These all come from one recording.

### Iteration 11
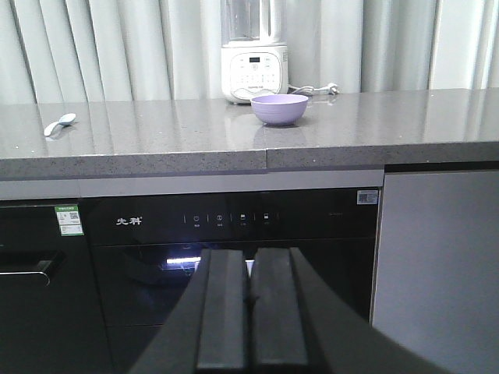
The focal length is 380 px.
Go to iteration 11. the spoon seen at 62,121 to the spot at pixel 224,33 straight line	21.1 inches

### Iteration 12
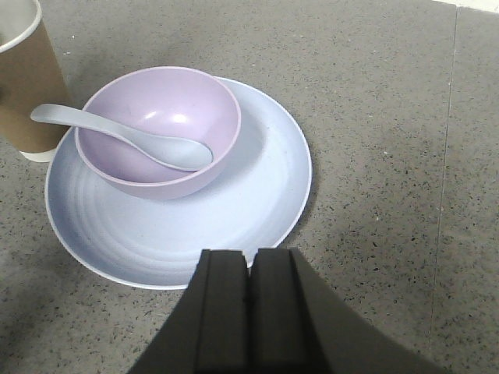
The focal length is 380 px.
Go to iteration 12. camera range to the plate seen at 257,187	13.6 inches
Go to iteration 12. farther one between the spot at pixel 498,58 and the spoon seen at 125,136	the spot at pixel 498,58
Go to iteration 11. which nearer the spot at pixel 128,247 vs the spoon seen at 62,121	the spot at pixel 128,247
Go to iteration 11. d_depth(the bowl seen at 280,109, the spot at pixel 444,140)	4.6 inches
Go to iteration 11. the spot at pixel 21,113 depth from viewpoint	46.4 inches
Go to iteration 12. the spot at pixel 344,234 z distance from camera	12.8 inches
